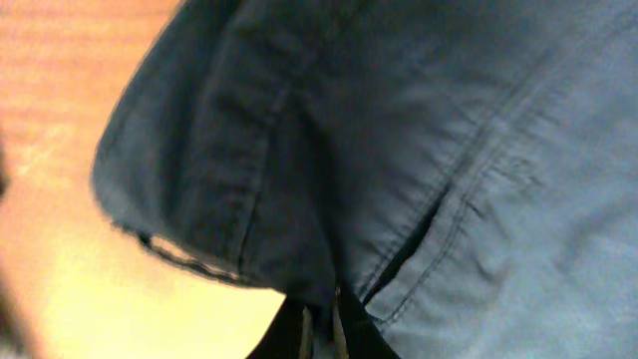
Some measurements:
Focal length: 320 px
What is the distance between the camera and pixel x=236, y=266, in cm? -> about 16.1 centimetres
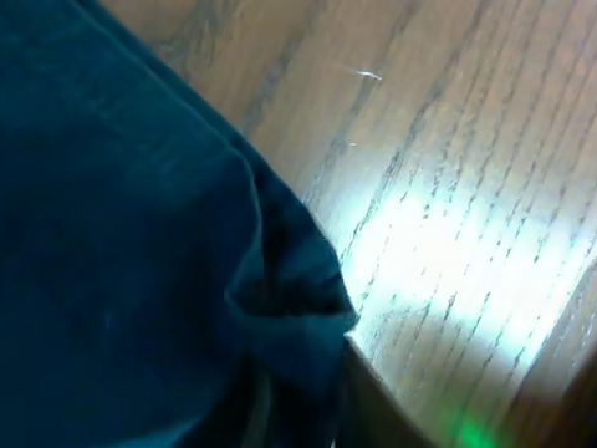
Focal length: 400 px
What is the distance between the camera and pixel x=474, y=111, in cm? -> about 10.0 centimetres
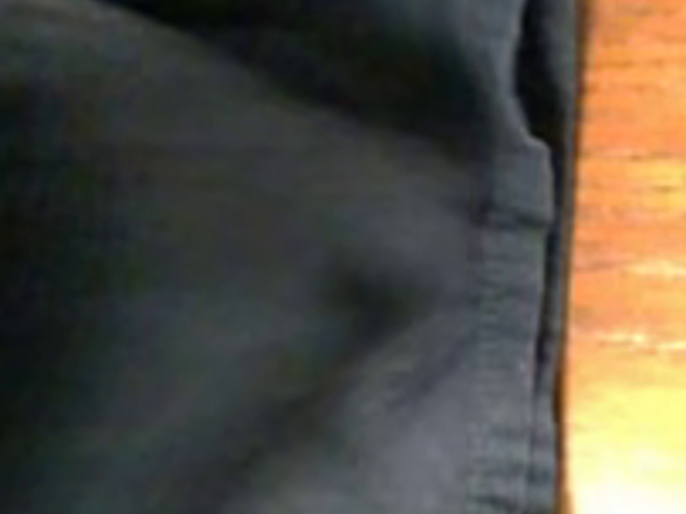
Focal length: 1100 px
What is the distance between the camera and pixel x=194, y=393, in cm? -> about 27.0 centimetres
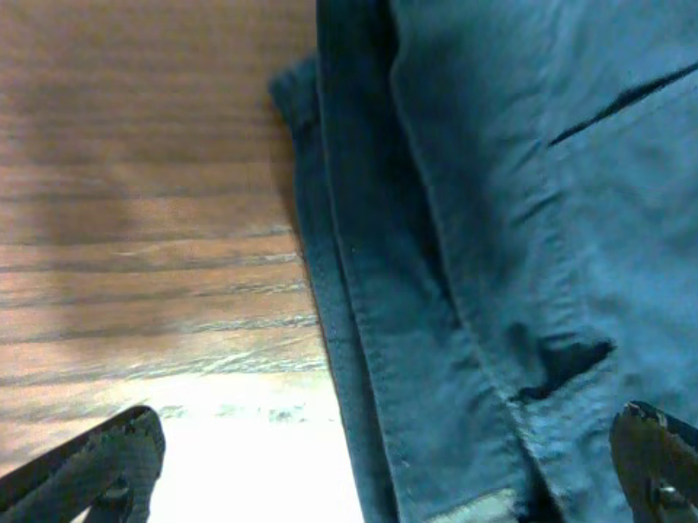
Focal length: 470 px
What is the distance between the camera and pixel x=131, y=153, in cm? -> about 14.2 centimetres
